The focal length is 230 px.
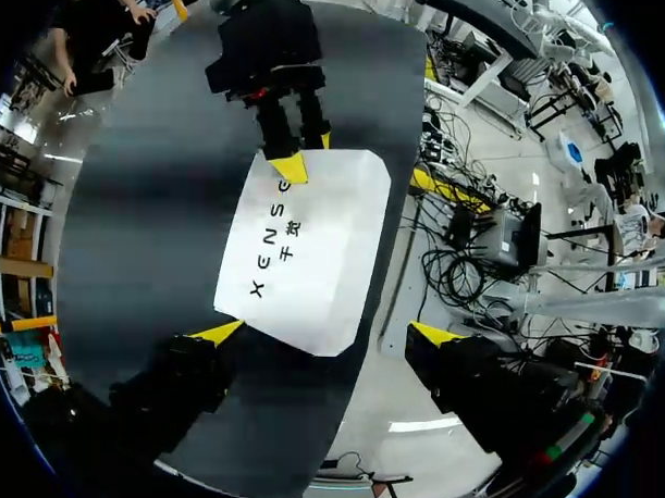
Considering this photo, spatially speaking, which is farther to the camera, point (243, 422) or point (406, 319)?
point (406, 319)

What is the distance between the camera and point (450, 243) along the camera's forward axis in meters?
0.99

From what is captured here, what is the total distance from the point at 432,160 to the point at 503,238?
1.884 feet

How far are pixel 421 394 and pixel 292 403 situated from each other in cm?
112.2

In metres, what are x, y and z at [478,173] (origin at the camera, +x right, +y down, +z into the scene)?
(0.915, -0.466, 1.173)

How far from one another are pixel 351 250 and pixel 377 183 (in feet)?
0.24

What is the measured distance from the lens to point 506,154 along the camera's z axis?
122.5cm

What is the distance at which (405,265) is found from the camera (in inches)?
39.20

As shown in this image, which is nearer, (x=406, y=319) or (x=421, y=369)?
(x=421, y=369)

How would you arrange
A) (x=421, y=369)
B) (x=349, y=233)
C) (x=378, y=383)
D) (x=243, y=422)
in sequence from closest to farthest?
(x=421, y=369) → (x=349, y=233) → (x=243, y=422) → (x=378, y=383)

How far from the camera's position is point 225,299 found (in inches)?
9.14

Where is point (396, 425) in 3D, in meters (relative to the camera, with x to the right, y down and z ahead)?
(0.382, 1.044, 1.018)

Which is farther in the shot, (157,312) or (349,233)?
(157,312)

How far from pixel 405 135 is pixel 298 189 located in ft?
0.69

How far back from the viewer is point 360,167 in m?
0.20

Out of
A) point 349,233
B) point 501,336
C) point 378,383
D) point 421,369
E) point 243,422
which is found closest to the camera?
point 421,369

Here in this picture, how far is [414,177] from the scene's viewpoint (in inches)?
42.43

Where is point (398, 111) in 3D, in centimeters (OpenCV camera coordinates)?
(10.9, -22.3, 31.5)

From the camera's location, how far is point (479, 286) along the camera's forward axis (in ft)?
3.18

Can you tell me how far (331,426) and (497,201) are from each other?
142.5 cm

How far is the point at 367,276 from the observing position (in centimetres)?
21.8

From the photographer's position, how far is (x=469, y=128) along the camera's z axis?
3.932ft

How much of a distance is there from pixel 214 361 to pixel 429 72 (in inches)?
72.26
